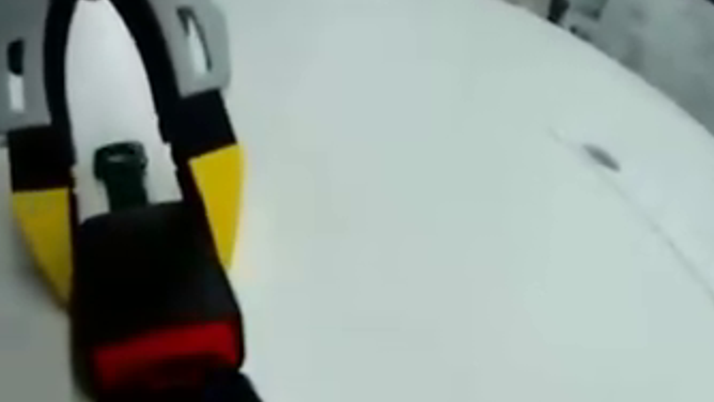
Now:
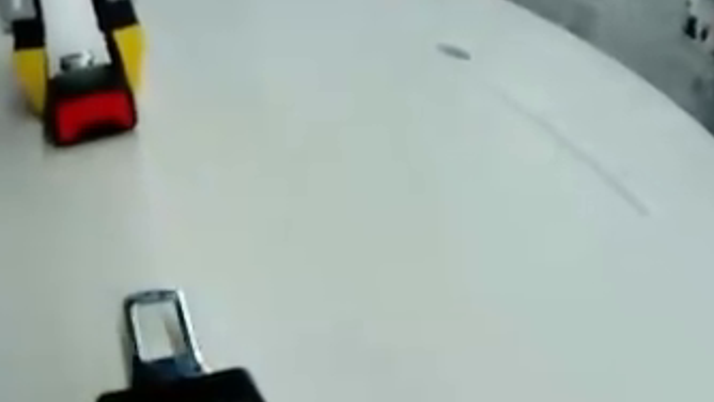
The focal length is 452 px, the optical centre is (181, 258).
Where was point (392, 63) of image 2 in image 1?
[548, 181]
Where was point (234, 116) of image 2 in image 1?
[389, 326]
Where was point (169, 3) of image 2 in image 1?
[241, 46]
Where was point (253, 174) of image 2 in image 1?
out of view
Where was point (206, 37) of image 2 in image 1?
[308, 119]
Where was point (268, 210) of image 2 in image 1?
out of view
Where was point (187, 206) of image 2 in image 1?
out of view
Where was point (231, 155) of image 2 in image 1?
out of view
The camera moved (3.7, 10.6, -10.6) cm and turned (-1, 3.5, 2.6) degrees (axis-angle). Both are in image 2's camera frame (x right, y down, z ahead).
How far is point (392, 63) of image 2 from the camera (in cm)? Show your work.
In image 1: (548, 181)
Lens distortion: too large to triangulate
Depth ≈ 33.6 cm
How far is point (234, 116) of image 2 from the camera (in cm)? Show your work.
In image 1: (389, 326)
Lens distortion: too large to triangulate
Depth ≈ 26.6 cm
